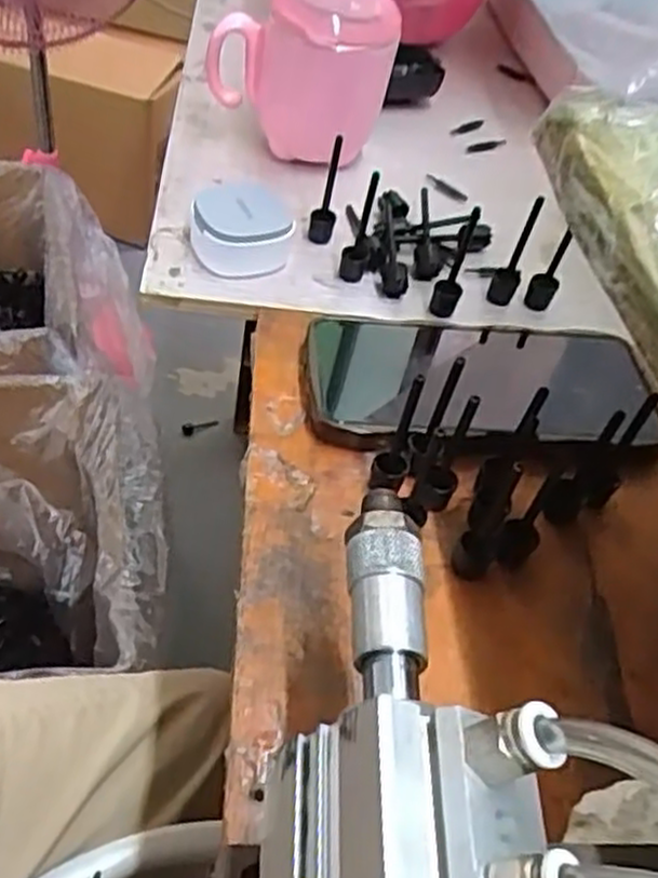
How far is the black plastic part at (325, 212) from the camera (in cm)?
47.2
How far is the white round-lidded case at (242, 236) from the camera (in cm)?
46.9
